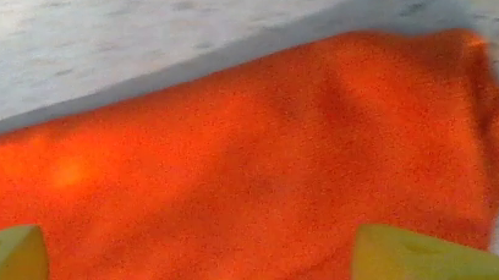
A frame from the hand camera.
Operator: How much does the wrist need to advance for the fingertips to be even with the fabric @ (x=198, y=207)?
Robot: About 78 mm along the axis.
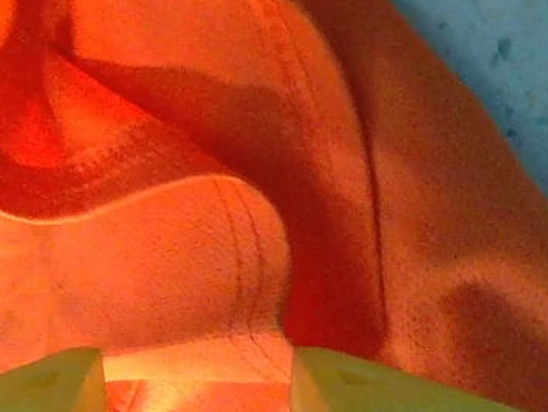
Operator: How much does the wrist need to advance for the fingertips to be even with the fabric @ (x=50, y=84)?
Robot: About 72 mm along the axis.
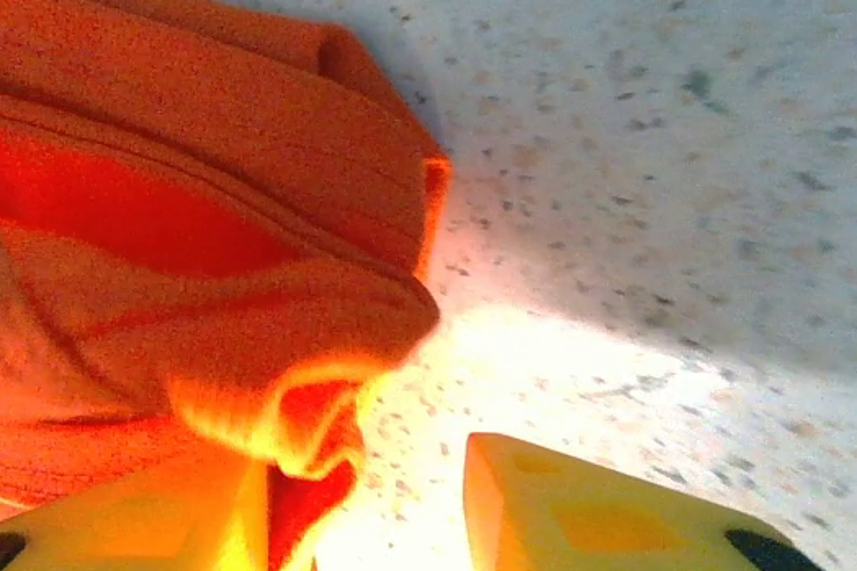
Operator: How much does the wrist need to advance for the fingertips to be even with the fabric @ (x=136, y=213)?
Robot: About 24 mm along the axis.
